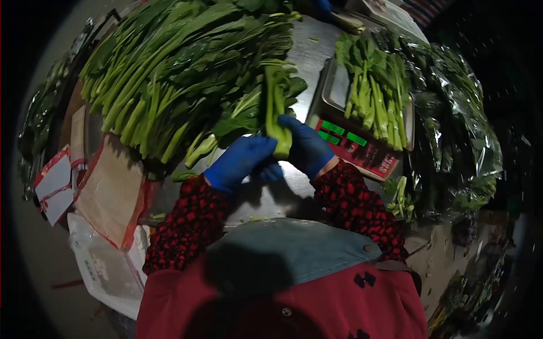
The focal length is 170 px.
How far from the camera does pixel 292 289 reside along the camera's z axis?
173 millimetres

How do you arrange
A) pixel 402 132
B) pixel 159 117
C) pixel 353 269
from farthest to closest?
pixel 402 132
pixel 159 117
pixel 353 269

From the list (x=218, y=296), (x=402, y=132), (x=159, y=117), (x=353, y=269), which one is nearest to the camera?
(x=218, y=296)

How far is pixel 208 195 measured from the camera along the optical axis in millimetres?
253

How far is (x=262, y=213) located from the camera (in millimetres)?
476

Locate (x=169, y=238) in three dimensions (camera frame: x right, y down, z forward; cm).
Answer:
(-19.0, 10.2, 24.8)

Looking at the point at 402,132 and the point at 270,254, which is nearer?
the point at 270,254

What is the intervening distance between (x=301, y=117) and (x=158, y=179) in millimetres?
475

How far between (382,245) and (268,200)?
1.038 ft

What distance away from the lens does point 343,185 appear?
26.8 cm

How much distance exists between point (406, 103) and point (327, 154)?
460 mm

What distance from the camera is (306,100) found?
0.500 meters

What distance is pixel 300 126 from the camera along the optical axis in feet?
0.853

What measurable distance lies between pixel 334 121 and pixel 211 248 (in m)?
0.411

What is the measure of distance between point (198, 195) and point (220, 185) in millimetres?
40

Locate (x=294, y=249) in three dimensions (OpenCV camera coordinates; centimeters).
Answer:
(2.2, 9.7, 22.8)

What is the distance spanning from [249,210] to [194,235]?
22.2cm

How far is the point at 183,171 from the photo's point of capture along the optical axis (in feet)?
1.405

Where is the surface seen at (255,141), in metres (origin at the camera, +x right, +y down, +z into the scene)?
(-0.036, -0.059, 0.269)

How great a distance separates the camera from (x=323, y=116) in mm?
430

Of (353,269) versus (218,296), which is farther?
(353,269)

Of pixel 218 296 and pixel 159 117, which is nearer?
pixel 218 296

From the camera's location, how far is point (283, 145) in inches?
10.24
